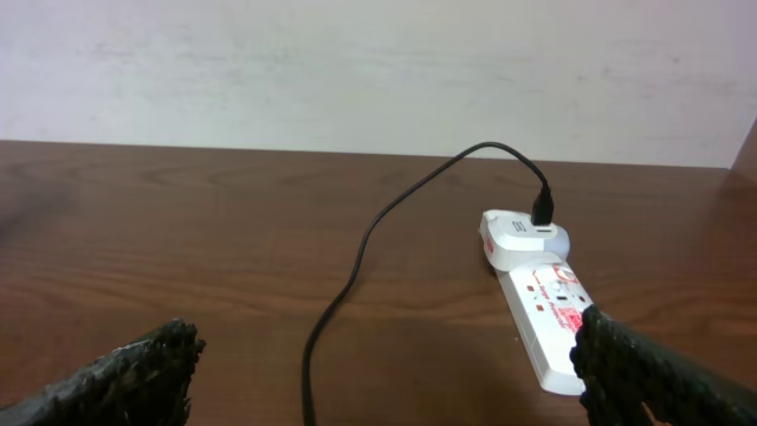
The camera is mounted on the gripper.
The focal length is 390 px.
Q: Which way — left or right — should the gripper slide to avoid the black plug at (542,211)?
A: left
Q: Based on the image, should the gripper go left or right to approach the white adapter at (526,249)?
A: right
